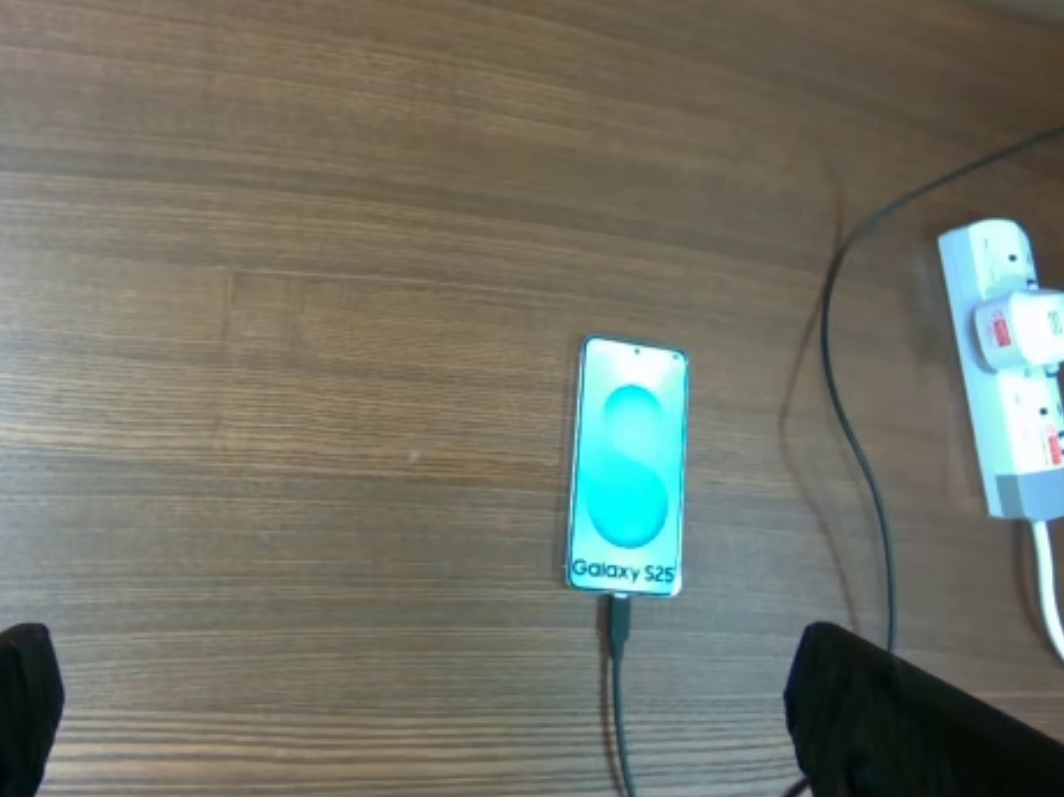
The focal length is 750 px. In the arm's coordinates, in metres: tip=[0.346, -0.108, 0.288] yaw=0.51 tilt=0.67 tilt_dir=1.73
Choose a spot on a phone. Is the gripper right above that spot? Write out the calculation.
Phone: at (627, 496)
Spot straight below the gripper: (272, 555)
Gap right in the picture: about 0.199 m
Gap up in the picture: about 0.033 m
Picture right, in the arm's axes = (cos(yaw), sin(yaw)) = (cos(0.51), sin(0.51)) = (0.873, 0.488)
Picture up, in the arm's axes = (-sin(yaw), cos(yaw)) = (-0.488, 0.873)
Move = gap right * picture right + gap up * picture up = 0.199 * (0.873, 0.488) + 0.033 * (-0.488, 0.873) = (0.158, 0.126) m
Goal = tip + move = (0.346, -0.108) + (0.158, 0.126) = (0.504, 0.018) m
Length of the move = sqrt(0.158^2 + 0.126^2) = 0.202 m
Lined up (within 0.02 m)? 0.202 >= 0.02, so no
